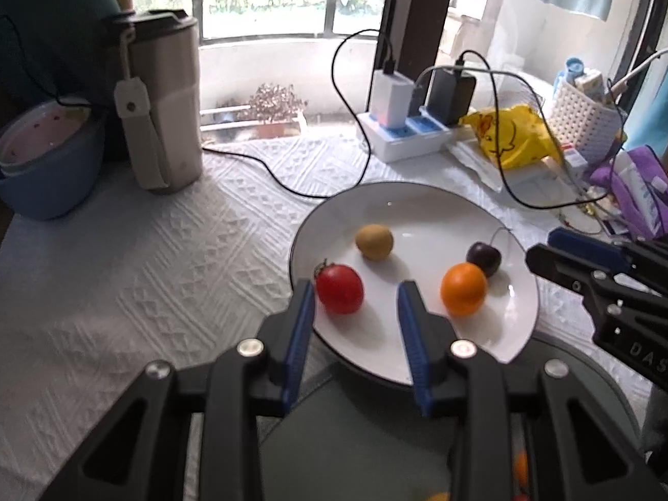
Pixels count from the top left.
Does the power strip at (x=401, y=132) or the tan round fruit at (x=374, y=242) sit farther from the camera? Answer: The power strip.
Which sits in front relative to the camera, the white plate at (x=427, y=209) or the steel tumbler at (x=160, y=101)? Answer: The steel tumbler.
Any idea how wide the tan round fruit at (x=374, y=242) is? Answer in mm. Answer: Roughly 28 millimetres.
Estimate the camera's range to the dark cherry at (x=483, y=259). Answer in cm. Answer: Roughly 21.6 centimetres.
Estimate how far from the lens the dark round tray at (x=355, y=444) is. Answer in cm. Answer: Roughly 13.9 centimetres.
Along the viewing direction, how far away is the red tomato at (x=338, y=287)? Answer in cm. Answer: Roughly 18.2 centimetres.
